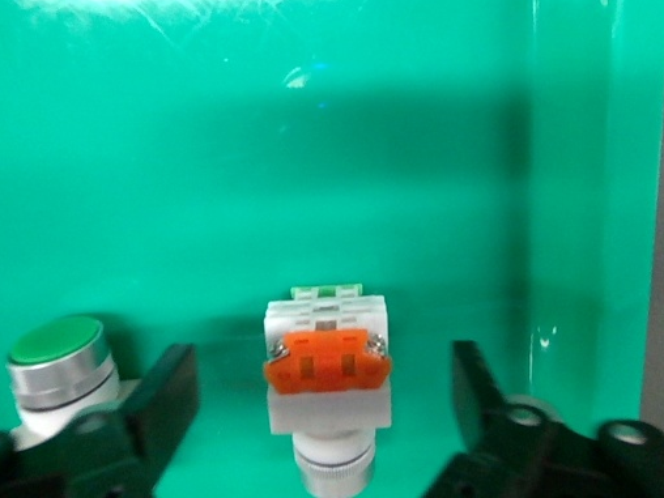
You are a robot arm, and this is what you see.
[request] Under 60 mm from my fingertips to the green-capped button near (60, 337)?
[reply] No
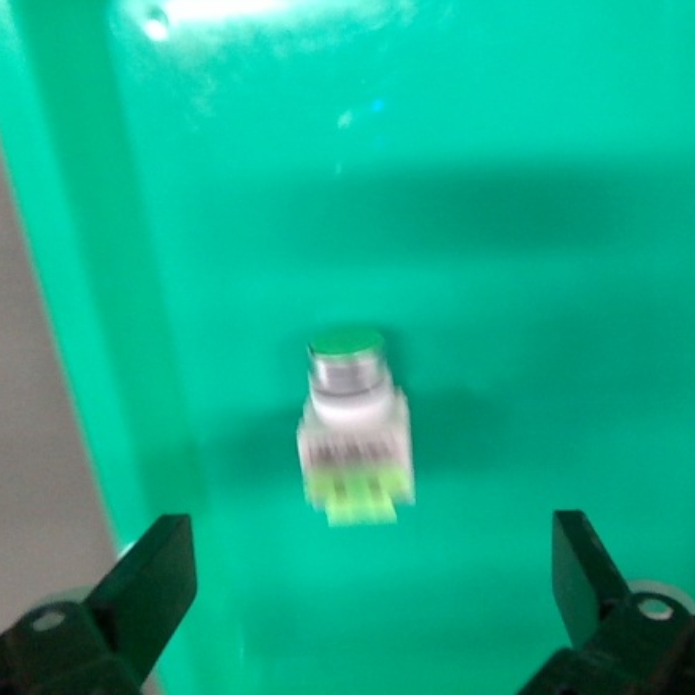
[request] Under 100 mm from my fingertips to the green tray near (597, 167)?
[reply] No
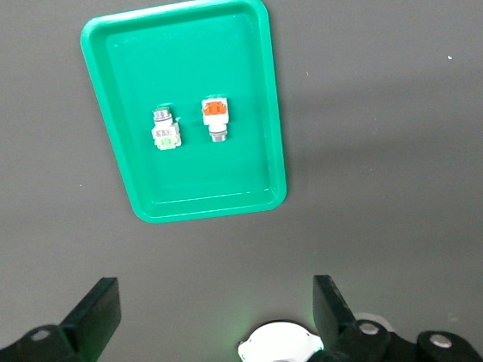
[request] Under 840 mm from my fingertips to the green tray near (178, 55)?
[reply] Yes
